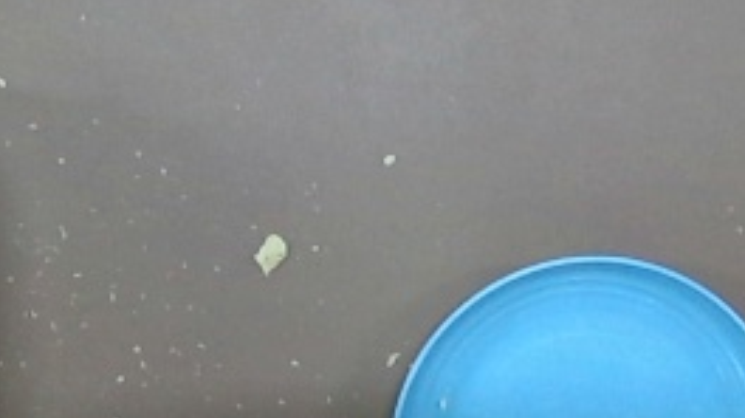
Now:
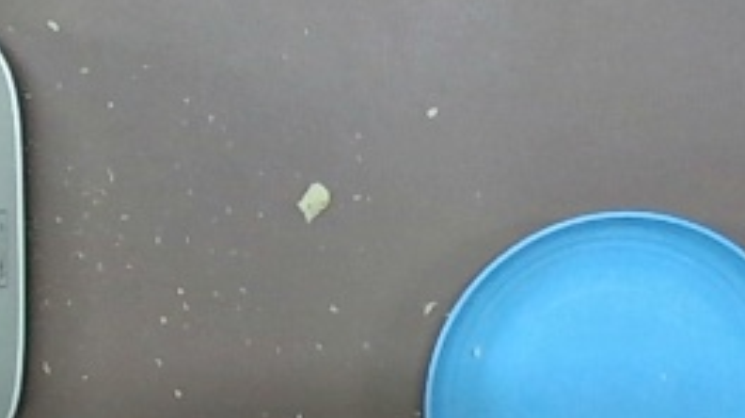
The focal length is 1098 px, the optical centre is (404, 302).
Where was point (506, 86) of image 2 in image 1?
[464, 130]
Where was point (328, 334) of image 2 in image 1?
[290, 389]
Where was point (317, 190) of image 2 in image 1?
[274, 242]
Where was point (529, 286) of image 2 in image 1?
[493, 335]
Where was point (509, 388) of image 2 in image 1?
out of view
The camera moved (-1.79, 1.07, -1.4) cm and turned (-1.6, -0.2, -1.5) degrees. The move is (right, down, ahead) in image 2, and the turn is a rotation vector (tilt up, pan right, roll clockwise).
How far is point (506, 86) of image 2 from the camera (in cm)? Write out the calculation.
Match in image 1: (464, 130)
Lens distortion: small
Corrected for the turn = (464, 130) rotated by (1.6, 0.2, 1.5) degrees = (473, 100)
Disparity in x = 473 − 506 = -33 px
Pixels from centre = 473 − 404 = 69 px
Depth = (focal length × move right − pixels from centre × move ahead) / disparity = (1098 × (-1.79) − 69 × (-1.4)) / (-33) = (-1965.42 − (-96.6)) / (-33) = -1868.82 / (-33) = 56.6 cm
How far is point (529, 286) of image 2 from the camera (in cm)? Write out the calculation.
Match in image 1: (493, 335)
Lens distortion: small
Corrected for the turn = (493, 335) rotated by (1.6, 0.2, 1.5) degrees = (496, 307)
Disparity in x = 496 − 529 = -33 px
Pixels from centre = 496 − 404 = 92 px
Depth = (focal length × move right − pixels from centre × move ahead) / disparity = (1098 × (-1.79) − 92 × (-1.4)) / (-33) = (-1965.42 − (-128.8)) / (-33) = -1836.62 / (-33) = 55.7 cm
